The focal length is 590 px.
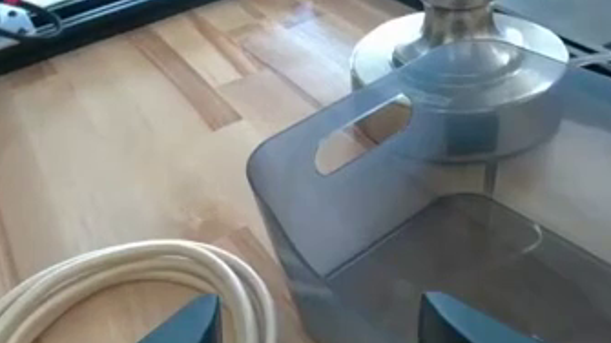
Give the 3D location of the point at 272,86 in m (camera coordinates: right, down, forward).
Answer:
(-0.024, -0.061, 0.438)

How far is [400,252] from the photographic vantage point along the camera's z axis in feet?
0.96

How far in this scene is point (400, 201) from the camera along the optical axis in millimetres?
304

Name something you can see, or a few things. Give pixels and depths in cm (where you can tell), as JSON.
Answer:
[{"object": "grey bin", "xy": [555, 265], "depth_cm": 27.7}, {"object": "beige coil", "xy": [117, 338]}]

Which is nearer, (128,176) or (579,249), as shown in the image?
(579,249)

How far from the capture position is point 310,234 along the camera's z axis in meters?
0.27

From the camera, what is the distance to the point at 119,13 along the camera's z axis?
0.53 metres

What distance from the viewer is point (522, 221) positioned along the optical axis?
0.30m

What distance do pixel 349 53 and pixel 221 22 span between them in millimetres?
133

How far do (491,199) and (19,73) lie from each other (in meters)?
0.40

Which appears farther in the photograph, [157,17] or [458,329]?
[157,17]

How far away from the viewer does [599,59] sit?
370mm

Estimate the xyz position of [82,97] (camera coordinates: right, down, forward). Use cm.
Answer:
(-17.1, -5.6, 45.3)

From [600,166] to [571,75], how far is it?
5.6 cm

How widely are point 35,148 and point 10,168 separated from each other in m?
0.02

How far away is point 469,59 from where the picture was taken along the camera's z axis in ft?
1.09

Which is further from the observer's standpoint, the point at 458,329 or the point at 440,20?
the point at 440,20

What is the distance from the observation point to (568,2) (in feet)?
7.88
